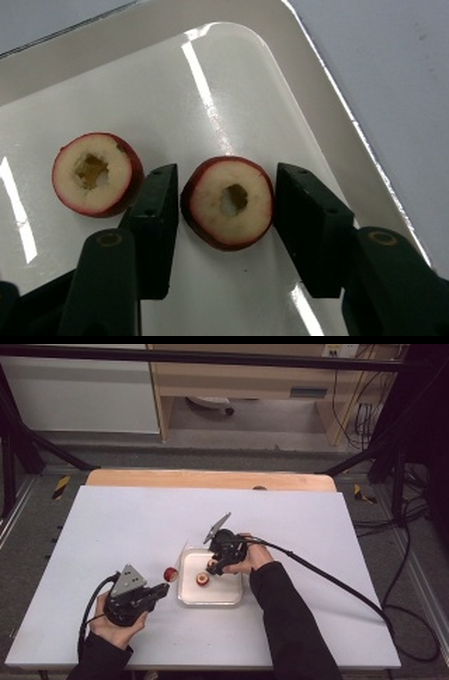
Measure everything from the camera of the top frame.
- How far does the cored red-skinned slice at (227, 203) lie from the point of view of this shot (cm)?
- ~9.8 cm.
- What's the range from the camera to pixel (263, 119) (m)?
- ~0.122 m.
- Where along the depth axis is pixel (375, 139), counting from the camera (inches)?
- ~4.9 in.
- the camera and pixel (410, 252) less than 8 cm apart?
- Yes.
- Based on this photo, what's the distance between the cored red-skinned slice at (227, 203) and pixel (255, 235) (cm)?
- ~1.3 cm.
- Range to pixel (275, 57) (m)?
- ~0.125 m.
